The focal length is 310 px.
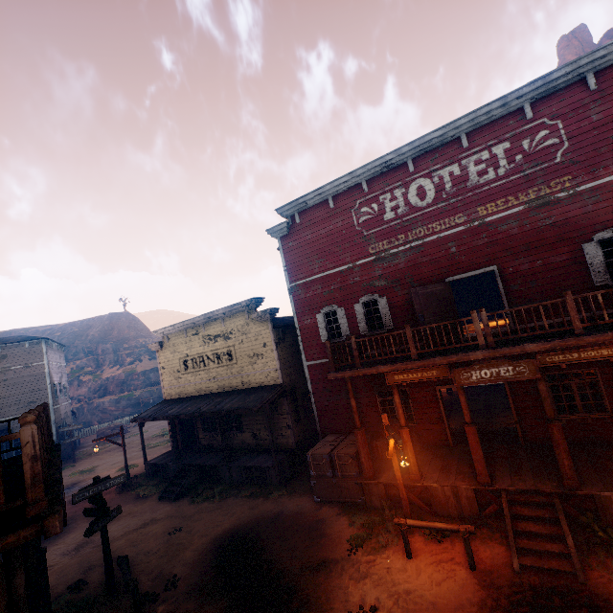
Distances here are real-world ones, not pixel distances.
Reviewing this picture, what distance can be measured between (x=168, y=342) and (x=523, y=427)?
19427 mm

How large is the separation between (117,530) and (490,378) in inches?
622

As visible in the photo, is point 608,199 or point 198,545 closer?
point 608,199

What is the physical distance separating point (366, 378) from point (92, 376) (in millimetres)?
53395

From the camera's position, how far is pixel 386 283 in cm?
1309

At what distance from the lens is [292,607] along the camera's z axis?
7.34 meters

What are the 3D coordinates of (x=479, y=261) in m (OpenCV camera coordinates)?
(6.38, -1.64, 11.31)

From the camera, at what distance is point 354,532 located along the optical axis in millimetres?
9562

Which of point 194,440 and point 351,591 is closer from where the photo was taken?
point 351,591

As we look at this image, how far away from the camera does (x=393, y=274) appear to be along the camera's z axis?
42.4 ft

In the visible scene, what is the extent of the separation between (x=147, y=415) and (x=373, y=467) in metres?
13.9

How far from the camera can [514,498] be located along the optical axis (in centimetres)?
824

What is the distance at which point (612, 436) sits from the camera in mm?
9555

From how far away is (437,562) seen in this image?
25.4 ft

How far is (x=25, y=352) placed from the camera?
1035 inches

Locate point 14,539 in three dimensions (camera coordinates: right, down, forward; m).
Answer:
(-3.09, 2.47, 3.25)

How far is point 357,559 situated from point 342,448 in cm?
370

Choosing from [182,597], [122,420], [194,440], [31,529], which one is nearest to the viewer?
[31,529]

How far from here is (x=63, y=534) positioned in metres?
13.7

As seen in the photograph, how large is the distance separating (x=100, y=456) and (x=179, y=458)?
49.1 feet

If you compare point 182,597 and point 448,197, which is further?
point 448,197

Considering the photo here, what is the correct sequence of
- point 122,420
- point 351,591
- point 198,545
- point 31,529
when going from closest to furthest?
point 31,529
point 351,591
point 198,545
point 122,420

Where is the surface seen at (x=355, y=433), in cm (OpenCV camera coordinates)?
(176, 452, 1092)
